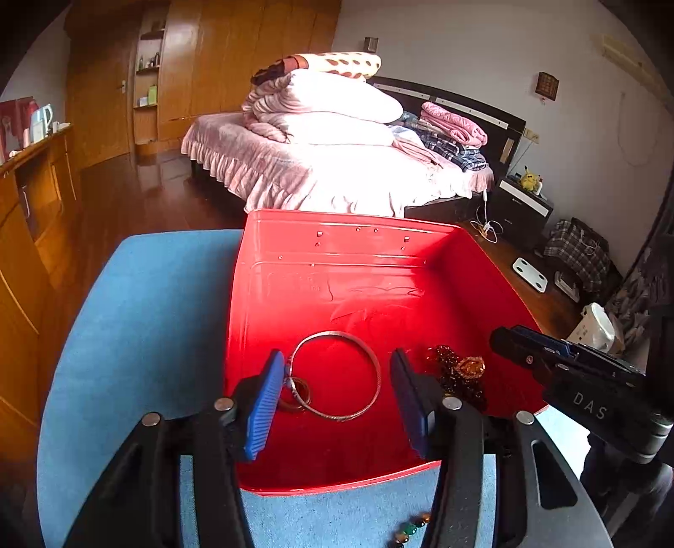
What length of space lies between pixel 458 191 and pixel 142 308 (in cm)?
169.0

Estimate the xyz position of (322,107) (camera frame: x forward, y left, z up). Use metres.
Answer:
(0.833, 0.056, 0.698)

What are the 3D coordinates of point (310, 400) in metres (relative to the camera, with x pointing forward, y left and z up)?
(0.178, 0.019, -0.083)

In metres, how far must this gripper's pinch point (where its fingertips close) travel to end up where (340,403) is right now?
0.072

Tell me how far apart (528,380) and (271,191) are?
90.7 centimetres

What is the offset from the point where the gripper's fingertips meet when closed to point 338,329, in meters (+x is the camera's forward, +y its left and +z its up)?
(0.102, -0.002, -0.003)

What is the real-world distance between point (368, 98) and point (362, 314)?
1.090 meters

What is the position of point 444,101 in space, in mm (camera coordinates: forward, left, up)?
(1896, -1050, 1814)

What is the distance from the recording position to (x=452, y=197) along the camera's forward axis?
1.433 metres

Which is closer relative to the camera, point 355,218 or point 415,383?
point 415,383

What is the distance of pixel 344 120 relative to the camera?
0.928 m

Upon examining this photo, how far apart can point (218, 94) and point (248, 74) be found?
445mm

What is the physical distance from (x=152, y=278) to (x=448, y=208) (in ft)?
5.366

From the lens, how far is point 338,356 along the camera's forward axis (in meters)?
0.211

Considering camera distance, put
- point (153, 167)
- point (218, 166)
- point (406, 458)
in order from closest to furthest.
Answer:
point (406, 458) < point (218, 166) < point (153, 167)

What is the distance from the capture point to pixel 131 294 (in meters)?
0.209

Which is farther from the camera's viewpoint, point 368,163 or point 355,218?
point 368,163

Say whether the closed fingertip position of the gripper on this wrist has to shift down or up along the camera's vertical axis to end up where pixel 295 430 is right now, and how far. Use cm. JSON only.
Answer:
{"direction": "down", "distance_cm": 6.4}

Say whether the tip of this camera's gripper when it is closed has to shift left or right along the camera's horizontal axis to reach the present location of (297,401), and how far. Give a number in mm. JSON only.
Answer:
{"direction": "left", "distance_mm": 29}

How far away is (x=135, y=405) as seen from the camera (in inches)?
5.41

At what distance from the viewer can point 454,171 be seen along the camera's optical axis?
4.301ft

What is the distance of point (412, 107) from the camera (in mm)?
2155

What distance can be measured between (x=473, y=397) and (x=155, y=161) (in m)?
3.308

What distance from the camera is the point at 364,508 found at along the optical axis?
4.85 inches

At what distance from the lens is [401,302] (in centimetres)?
27.1

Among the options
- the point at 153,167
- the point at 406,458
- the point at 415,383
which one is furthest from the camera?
the point at 153,167
